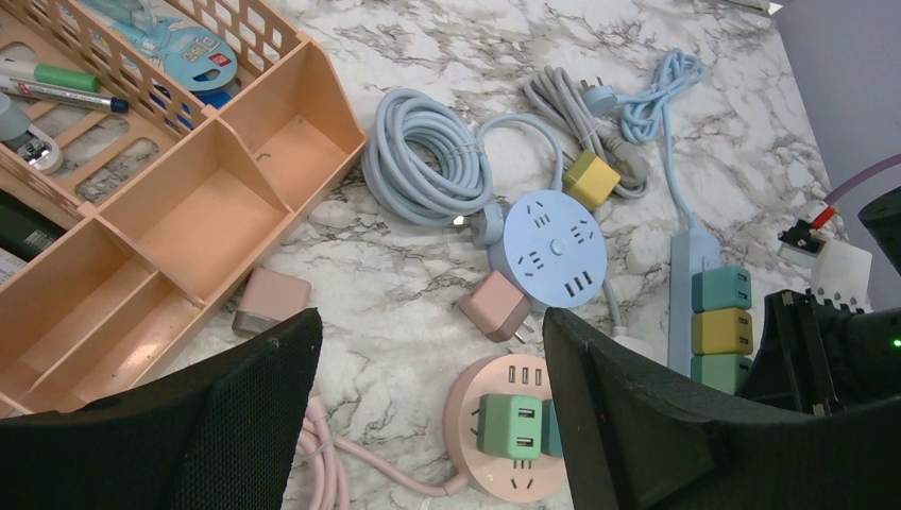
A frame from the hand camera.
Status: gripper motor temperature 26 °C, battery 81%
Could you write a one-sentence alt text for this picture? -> Colourful plugs, coiled cables and power sockets lie on a tabletop beside a divided organizer basket, with dark gripper fingers in the foreground.
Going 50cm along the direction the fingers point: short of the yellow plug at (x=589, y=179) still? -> no
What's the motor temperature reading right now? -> The gripper motor temperature is 26 °C.
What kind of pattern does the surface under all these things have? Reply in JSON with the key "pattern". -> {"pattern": "white marble with grey veins"}
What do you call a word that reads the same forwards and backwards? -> A palindrome
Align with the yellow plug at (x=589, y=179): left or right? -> right
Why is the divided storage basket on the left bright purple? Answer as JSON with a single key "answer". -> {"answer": "It isn't purple; the divided basket is a peach-orange colour."}
